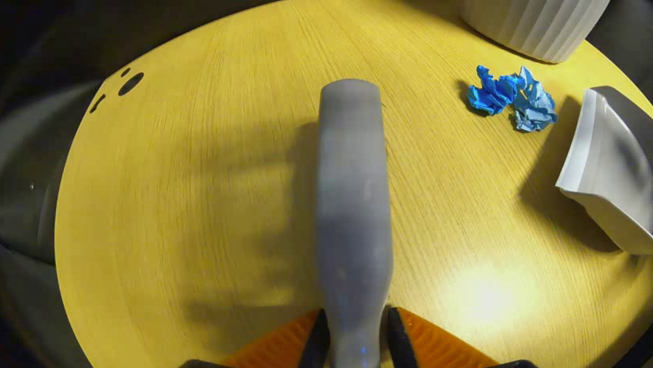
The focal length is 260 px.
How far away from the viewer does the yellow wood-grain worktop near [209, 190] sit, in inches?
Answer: Roughly 7.0 in from the viewpoint.
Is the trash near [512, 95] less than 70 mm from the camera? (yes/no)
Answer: No.
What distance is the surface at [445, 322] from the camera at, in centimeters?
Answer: 12.3 cm from the camera.
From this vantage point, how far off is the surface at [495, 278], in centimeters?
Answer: Around 12.9 cm.
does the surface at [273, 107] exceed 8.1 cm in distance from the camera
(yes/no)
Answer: Yes.
